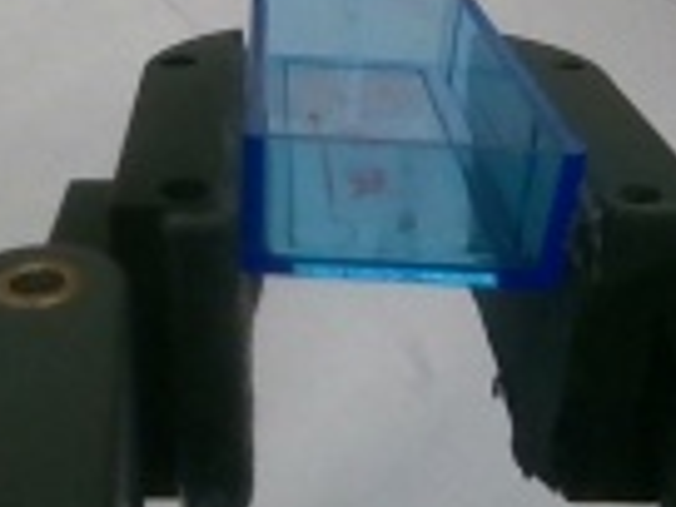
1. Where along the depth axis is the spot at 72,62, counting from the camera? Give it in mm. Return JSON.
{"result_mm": 209}
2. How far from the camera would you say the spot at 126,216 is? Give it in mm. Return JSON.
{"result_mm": 84}
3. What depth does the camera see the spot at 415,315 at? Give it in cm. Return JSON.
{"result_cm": 19.7}
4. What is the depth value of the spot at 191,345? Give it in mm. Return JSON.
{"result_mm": 84}
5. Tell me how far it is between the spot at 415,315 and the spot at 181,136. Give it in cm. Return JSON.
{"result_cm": 10.9}
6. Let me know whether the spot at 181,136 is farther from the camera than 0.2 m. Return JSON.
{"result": false}
